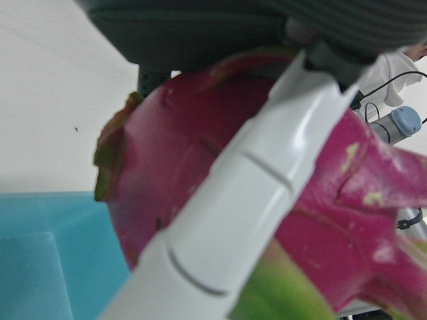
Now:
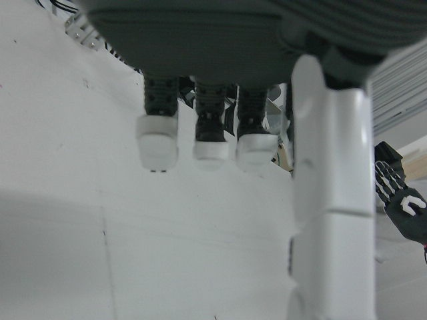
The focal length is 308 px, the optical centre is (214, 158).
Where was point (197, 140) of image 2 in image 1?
moved
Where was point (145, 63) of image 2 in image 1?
on the gripper
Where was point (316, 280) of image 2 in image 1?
moved
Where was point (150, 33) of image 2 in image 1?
on the gripper
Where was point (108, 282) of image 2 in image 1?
out of view
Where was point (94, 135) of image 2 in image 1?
out of view
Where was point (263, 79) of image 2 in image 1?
on the gripper
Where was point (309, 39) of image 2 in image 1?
on the gripper
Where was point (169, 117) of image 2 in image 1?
moved
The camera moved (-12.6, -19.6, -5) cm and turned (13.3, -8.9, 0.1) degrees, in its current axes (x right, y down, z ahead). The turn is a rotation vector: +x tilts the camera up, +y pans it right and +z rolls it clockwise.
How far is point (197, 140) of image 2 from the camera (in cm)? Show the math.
In image 1: it moved, so can't triangulate
Depth: about 18.6 cm
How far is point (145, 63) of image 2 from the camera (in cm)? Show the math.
In image 1: it moves with the camera, so can't triangulate
Depth: about 9.4 cm
